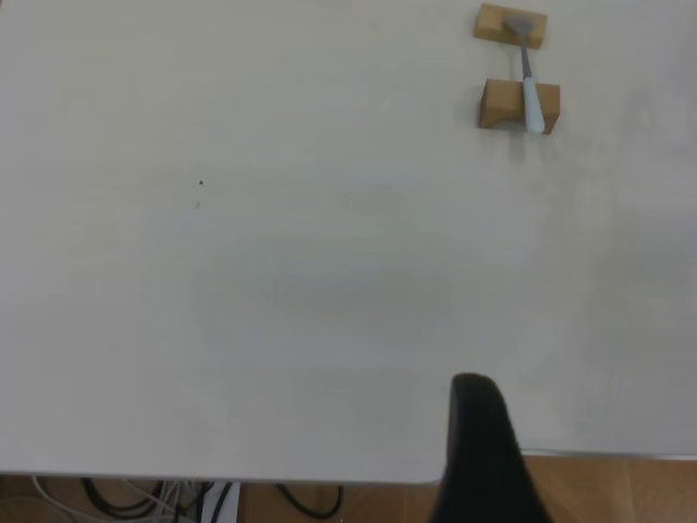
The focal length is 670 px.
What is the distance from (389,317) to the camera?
20.22 inches

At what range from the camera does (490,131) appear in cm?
58.4

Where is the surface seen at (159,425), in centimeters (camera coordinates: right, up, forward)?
(-14.1, -11.2, 48.1)

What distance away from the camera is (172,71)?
2.013ft

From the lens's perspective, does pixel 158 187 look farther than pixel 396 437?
Yes

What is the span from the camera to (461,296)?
1.708ft

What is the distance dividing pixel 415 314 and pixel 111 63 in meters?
0.365

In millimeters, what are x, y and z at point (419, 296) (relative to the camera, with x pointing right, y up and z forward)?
(50, -21, 521)

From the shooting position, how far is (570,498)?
1393mm

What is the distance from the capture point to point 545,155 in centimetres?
57.4

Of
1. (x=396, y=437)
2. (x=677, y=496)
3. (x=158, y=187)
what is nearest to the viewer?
(x=396, y=437)

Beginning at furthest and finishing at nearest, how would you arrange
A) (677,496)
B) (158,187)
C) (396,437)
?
(677,496)
(158,187)
(396,437)

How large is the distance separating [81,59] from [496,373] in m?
0.464

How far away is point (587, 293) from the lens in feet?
1.709

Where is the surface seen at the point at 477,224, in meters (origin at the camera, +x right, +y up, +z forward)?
(0.100, 0.037, 0.546)

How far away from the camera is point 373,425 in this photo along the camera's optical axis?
0.480 m

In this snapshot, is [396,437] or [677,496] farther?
[677,496]

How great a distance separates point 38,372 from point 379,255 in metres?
0.271

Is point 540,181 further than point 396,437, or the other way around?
point 540,181

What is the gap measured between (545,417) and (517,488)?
0.418 metres

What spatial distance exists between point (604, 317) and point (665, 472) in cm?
108.3

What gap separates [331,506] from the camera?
131.8 centimetres

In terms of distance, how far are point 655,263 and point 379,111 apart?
0.859ft
